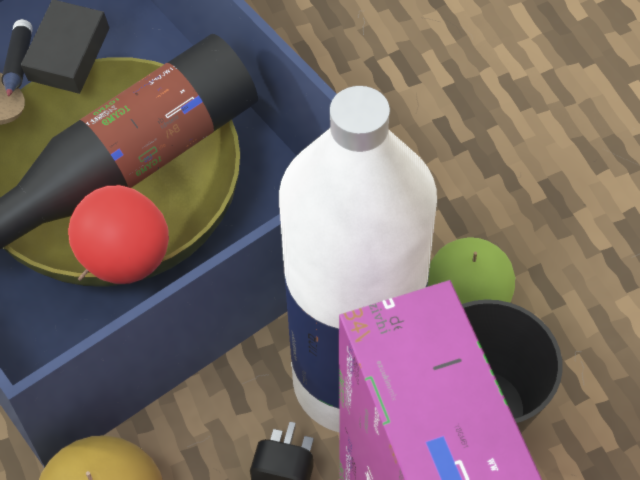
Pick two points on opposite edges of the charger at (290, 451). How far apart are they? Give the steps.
Real size ≈ 3.6 cm
Edges: (256, 451), (310, 451)
Size in the image = 310 - 256 = 54 px
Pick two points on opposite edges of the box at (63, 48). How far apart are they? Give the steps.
Real size ≈ 6.6 cm
Edges: (47, 85), (82, 7)
Size in the image = √((82 - 47)² + (85 - 7)²) = 85 px
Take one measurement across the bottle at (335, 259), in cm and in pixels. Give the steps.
Real size ≈ 8.4 cm
Edges: (284, 263), (430, 252)
Size in the image = √((430 - 284)² + (263 - 252)²) = 146 px
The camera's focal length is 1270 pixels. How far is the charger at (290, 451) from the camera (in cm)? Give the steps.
Depth = focal length · real size / size in the image = 1270 · 3.6 / 54 = 84.7 cm
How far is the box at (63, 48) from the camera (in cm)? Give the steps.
Depth = focal length · real size / size in the image = 1270 · 6.6 / 85 = 98.6 cm
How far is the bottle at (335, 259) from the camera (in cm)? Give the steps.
Depth = focal length · real size / size in the image = 1270 · 8.4 / 146 = 73.1 cm
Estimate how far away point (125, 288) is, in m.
0.94
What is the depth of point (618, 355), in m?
0.91
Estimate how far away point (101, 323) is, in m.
0.93
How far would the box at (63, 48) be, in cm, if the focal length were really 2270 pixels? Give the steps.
Depth = focal length · real size / size in the image = 2270 · 6.6 / 85 = 176.3 cm
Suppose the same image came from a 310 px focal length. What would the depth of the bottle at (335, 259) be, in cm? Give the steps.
Depth = focal length · real size / size in the image = 310 · 8.4 / 146 = 17.8 cm
